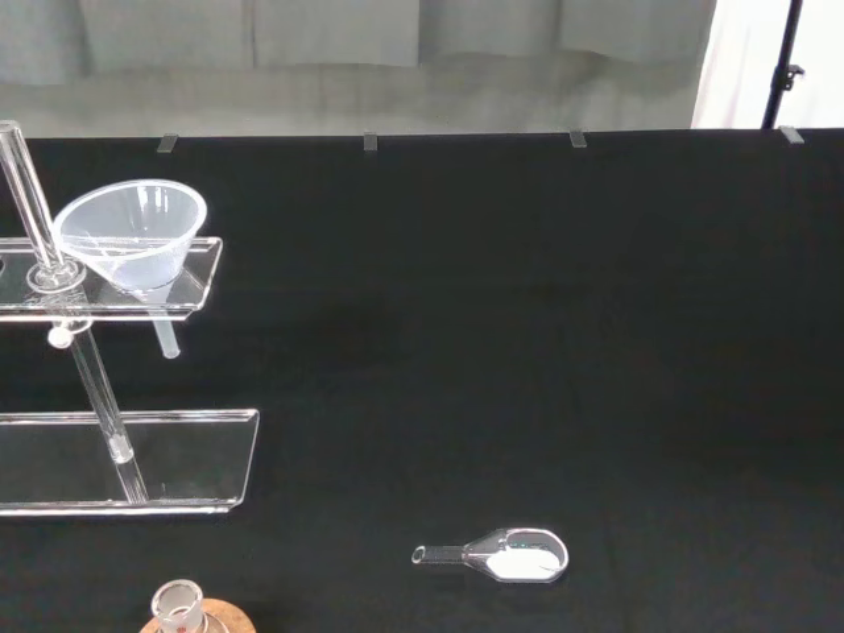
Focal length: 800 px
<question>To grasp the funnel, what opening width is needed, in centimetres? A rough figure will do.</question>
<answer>8</answer>
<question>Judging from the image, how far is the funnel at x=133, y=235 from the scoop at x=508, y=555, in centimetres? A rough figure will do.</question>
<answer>33</answer>
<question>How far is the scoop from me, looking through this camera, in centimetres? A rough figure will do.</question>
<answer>56</answer>
